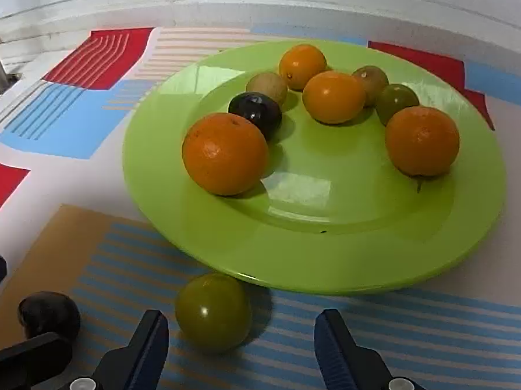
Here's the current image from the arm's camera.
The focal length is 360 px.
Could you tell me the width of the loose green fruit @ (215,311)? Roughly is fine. 3 cm
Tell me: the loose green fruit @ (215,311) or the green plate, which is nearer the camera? the loose green fruit
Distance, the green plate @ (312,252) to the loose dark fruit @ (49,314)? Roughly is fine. 11 cm
